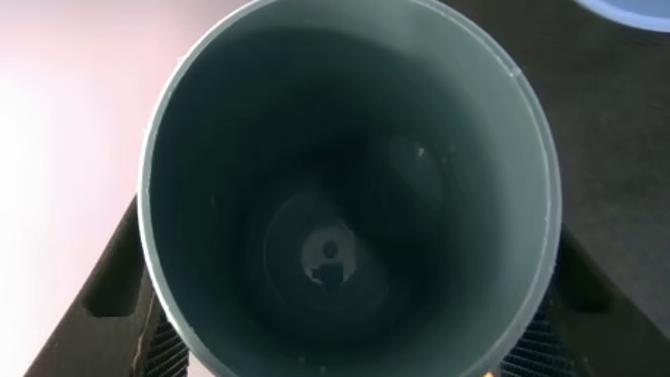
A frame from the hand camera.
what's the real distance pixel <569, 128> to pixel <5, 153>
Answer:
About 365 millimetres.
Which one's further back, pixel <597, 91> or pixel <59, 182>?
Answer:
Pixel <59, 182>.
Is pixel <132, 113> out past 700 millimetres from the camera? Yes or no?
Answer:
No.
Is pixel <5, 153> further back in the scene than pixel <601, 358>? Yes or no?
Answer:
Yes.
How far is pixel <569, 128> from where the picture was taken?
Answer:
About 249 millimetres.
Tell me how far into the scene pixel <594, 376> sits, measured from the camera.
Answer:
About 74 millimetres.
Say how far pixel <597, 91> is from pixel <59, 182>.
Answer:
About 347 millimetres.
